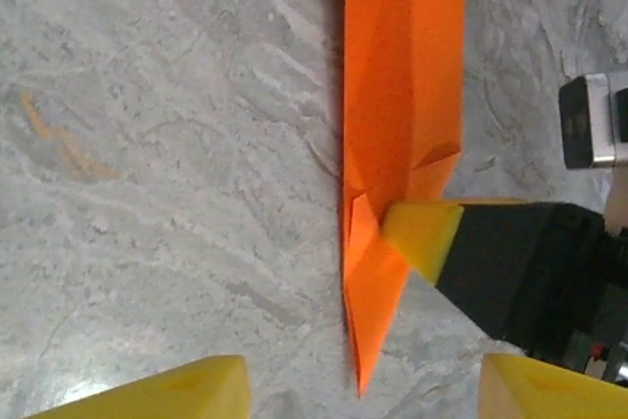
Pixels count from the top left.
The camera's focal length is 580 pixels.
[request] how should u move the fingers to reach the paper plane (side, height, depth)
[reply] The paper plane is 1.6 cm to the right, 0.6 cm up and 17.1 cm forward.
